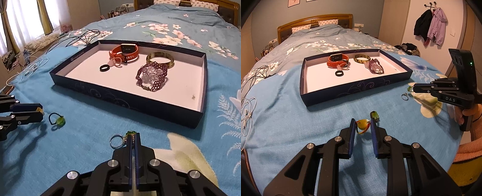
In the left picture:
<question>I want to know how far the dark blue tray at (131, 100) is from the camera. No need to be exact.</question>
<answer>0.17 metres</answer>
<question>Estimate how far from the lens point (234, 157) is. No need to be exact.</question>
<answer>0.10 metres</answer>
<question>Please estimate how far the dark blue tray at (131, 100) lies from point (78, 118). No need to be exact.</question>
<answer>0.09 metres</answer>
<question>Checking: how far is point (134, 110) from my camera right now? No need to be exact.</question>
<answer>0.18 metres</answer>
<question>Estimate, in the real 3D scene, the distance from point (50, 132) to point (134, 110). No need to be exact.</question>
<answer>0.14 metres</answer>
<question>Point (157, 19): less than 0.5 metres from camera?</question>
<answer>no</answer>
